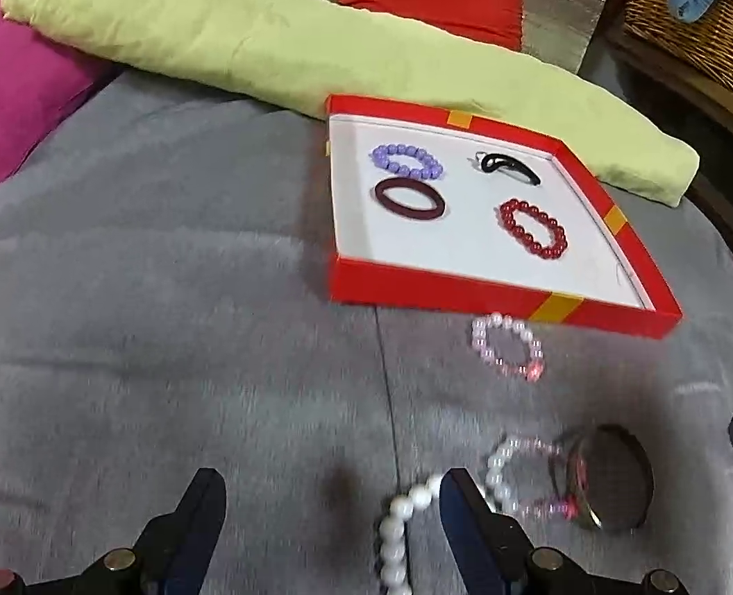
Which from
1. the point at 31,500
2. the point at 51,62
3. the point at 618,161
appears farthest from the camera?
the point at 618,161

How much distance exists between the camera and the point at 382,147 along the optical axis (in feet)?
1.180

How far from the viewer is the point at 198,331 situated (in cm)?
20.2

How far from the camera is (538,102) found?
467 millimetres

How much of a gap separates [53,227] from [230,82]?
0.748 ft

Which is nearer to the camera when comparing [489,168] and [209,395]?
[209,395]

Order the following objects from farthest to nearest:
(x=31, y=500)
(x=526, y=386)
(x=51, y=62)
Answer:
1. (x=51, y=62)
2. (x=526, y=386)
3. (x=31, y=500)

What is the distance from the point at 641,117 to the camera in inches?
19.43

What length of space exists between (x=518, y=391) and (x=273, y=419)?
0.129 m

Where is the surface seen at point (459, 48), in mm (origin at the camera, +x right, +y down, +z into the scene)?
(120, -313, 457)

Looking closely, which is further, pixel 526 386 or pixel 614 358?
pixel 614 358

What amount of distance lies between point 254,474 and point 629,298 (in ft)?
1.007

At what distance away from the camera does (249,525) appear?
143mm

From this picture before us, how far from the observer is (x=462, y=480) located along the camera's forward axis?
4.07 inches

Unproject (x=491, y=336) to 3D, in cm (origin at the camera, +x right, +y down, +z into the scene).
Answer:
(7.2, 2.1, 23.9)

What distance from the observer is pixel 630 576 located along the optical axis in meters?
0.150

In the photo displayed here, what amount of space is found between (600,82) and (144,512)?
4.285 ft

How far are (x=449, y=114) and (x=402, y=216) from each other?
0.195 meters

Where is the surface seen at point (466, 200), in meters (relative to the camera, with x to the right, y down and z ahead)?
(0.081, -0.079, 0.332)

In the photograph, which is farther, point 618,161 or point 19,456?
point 618,161

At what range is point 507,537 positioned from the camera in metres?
0.079

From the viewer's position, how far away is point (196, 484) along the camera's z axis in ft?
0.320

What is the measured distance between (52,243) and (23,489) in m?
0.170
